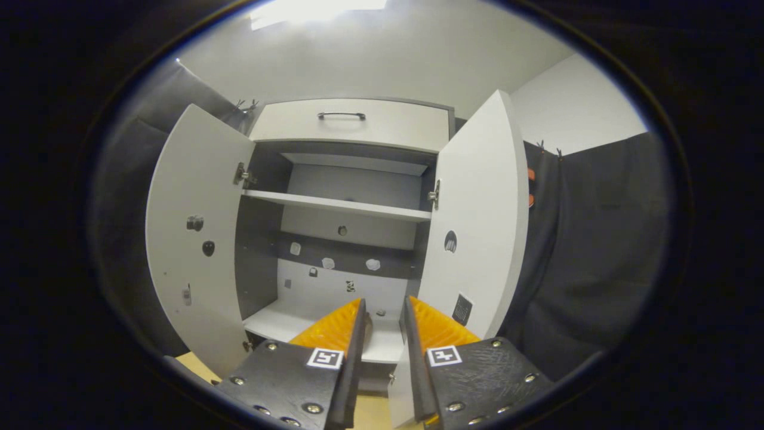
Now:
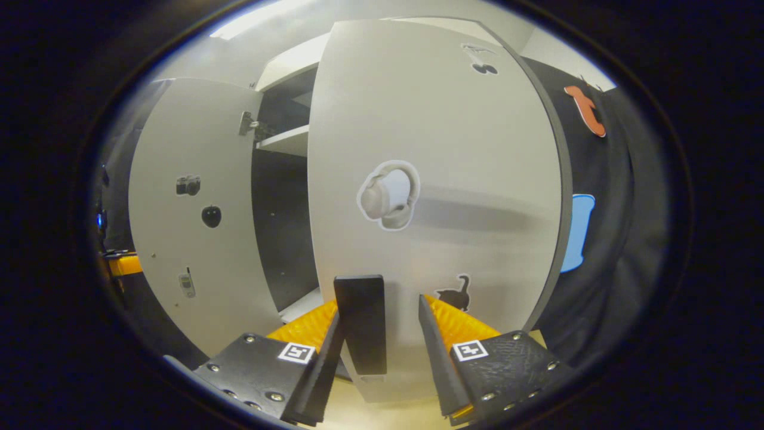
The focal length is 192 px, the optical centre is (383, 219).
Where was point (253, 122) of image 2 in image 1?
[244, 172]
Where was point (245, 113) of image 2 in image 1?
[240, 163]
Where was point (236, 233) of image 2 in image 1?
[223, 262]
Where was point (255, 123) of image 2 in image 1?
[246, 174]
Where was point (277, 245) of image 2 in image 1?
[245, 270]
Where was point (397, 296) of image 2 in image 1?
hidden
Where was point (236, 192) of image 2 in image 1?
[226, 230]
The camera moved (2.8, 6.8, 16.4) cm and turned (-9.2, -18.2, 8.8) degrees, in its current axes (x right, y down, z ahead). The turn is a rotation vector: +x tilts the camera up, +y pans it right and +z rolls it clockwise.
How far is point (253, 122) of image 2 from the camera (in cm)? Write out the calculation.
Match in image 1: (244, 172)
Lens distortion: too large to triangulate
Depth by eye ≈ 26.7 cm
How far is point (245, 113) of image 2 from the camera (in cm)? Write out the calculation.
Match in image 1: (240, 163)
Lens distortion: too large to triangulate
Depth by eye ≈ 24.3 cm
